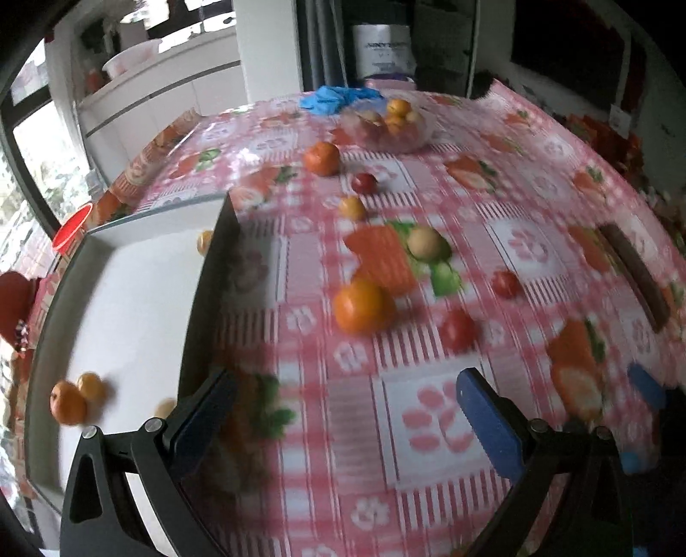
Input: What's farther from the viewpoint: the blue cloth located at <335, 97> or the tan round fruit located at <425, 242>?
Output: blue cloth
Input: What's farther from the viewpoint: the surface at <233, 180> or the white tray located at <129, 300>?
Output: surface at <233, 180>
Input: What's farther from the viewpoint: the surface at <316, 104> or the surface at <523, 271>?
Output: surface at <316, 104>
Input: What's farther from the viewpoint: the surface at <525, 121> or the surface at <379, 501>?
Output: surface at <525, 121>
